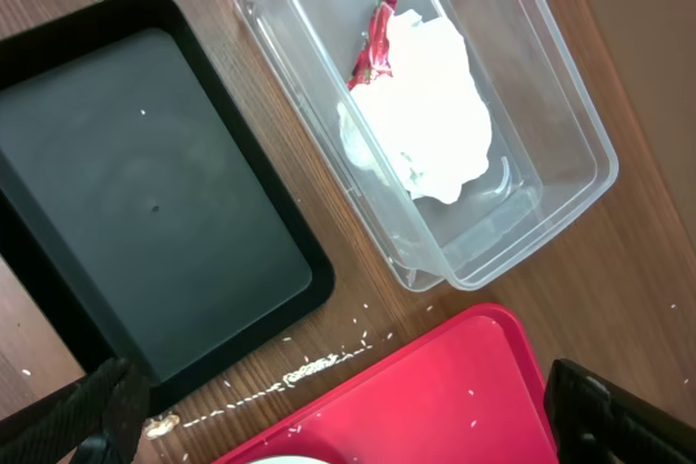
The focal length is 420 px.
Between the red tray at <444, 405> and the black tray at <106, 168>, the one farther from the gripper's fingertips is the red tray.
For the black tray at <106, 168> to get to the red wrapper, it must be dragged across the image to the right.
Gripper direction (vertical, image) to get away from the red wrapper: down.
